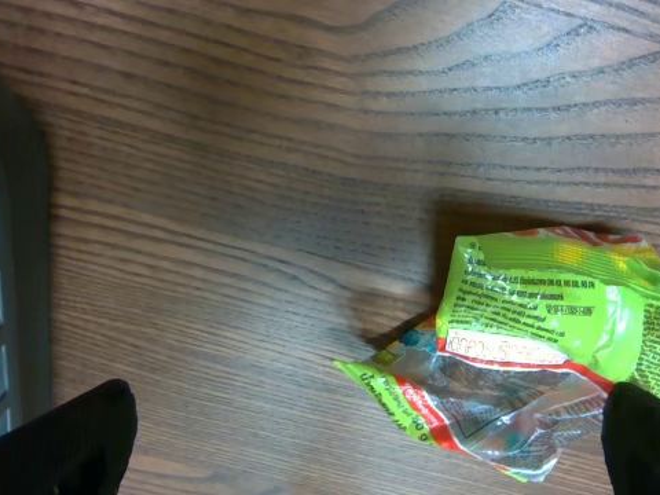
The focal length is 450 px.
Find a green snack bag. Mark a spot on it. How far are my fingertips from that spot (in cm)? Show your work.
Where the fingertips would meet: at (359, 407), depth ≈ 9.5 cm
Green snack bag: at (564, 321), depth ≈ 16.2 cm
Ahead = object depth − fingertip depth = 16.2 − 9.5 = 6.7 cm
Right of the fingertips ≈ 7.4 cm
Down from the fingertips ≈ -0.7 cm
Straight-line distance = √(ahead² + right² + down²) = √(6.7² + 7.4² + (-0.7)²) = 10.0 cm
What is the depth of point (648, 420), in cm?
7.7
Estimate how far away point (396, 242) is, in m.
0.211
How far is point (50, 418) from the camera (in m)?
0.074
